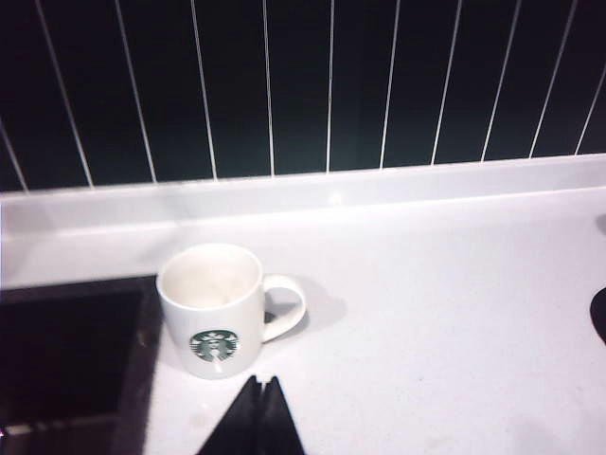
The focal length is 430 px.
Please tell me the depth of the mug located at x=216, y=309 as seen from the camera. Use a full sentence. The z-distance from the camera to the mug located at x=216, y=309 is 33.1 centimetres.
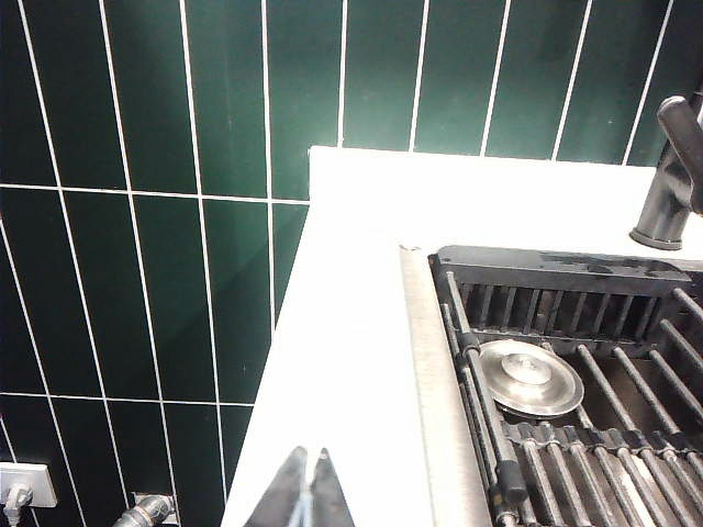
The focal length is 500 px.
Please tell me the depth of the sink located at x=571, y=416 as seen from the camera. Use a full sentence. The z-distance from the camera to the sink located at x=571, y=416 is 37.0 centimetres.
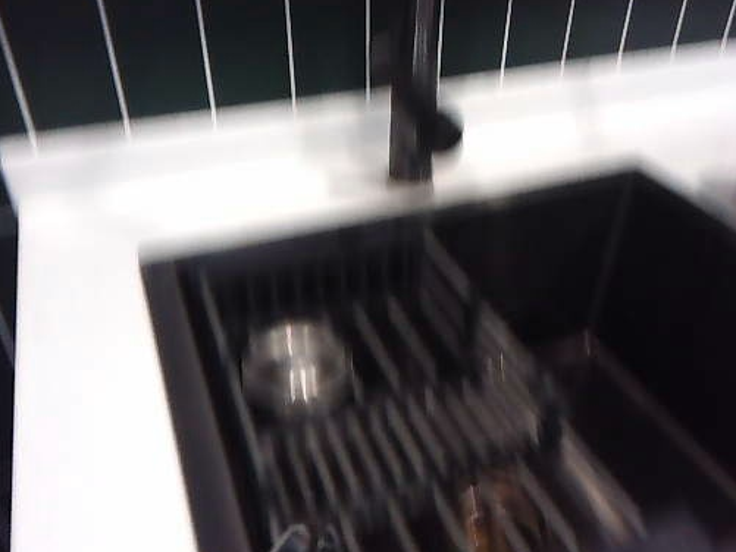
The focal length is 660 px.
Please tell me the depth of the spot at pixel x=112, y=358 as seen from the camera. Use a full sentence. The z-distance from the camera to the spot at pixel x=112, y=358 is 44.3 centimetres.
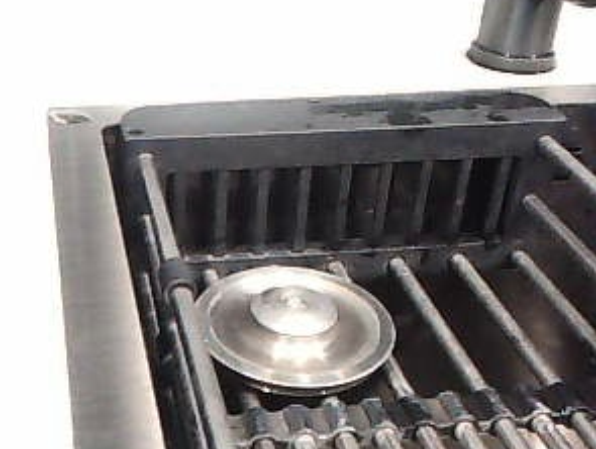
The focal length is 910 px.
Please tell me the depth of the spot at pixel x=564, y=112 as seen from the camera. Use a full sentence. The z-distance from the camera to the spot at pixel x=564, y=112 is 48.3 centimetres.
